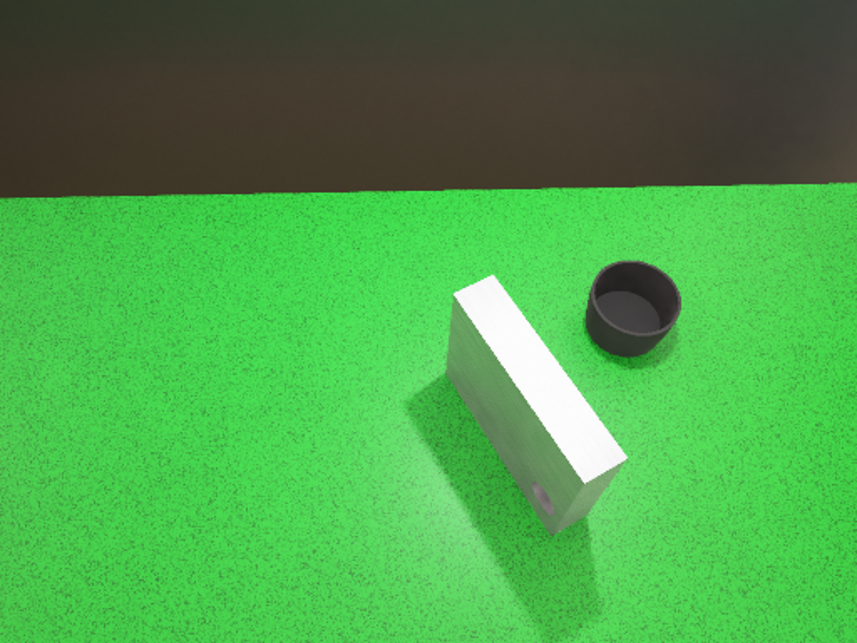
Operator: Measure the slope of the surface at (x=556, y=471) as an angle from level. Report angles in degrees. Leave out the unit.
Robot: 90
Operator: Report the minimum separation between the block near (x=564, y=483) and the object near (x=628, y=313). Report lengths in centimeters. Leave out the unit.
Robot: 12.4
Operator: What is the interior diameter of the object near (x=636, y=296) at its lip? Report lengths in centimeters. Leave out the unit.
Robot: 9.6
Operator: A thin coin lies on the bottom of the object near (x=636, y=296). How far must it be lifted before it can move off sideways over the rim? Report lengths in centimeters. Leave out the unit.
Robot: 5.4
